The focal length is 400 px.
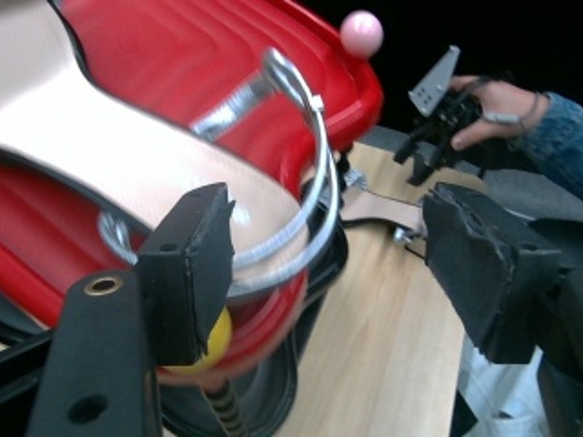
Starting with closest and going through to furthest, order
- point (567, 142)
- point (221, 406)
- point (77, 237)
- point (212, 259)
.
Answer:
point (212, 259) → point (77, 237) → point (221, 406) → point (567, 142)

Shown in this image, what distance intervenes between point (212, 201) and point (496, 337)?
0.071 metres

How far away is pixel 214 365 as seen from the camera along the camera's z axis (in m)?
0.161

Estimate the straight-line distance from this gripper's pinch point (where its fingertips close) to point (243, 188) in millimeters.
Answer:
61

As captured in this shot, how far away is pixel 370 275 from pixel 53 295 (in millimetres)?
454

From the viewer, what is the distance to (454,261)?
0.096m

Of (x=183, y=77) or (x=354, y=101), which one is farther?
(x=354, y=101)

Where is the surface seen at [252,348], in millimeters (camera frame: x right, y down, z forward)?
(-17, 56, 170)

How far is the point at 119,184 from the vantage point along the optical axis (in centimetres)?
14.7

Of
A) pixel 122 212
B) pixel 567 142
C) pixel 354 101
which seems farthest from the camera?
pixel 567 142

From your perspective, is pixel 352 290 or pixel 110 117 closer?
pixel 110 117

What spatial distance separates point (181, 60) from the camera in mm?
238

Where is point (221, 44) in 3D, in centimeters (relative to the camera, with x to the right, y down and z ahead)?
(-4.6, -11.4, 26.0)

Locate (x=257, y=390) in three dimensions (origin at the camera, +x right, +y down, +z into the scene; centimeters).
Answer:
(-3.0, 15.7, 35.9)

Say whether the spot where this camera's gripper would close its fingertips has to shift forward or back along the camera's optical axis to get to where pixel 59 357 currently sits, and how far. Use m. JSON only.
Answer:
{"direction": "back", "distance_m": 0.050}

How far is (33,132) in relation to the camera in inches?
6.16

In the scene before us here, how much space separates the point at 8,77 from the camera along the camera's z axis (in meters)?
0.168

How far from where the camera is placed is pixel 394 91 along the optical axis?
1.377m

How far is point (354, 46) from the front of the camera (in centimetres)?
28.8

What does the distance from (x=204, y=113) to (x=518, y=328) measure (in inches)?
7.66

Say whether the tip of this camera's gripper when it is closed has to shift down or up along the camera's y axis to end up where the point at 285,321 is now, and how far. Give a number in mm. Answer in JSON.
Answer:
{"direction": "down", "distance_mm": 51}

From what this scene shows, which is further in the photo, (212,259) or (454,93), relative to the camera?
(454,93)

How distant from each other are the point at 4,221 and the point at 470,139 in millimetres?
512

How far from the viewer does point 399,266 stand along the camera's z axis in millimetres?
564

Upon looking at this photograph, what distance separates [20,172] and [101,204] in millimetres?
51

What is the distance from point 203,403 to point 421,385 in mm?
265

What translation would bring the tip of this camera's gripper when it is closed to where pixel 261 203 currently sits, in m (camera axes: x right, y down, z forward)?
(-0.020, -0.002, 0.054)
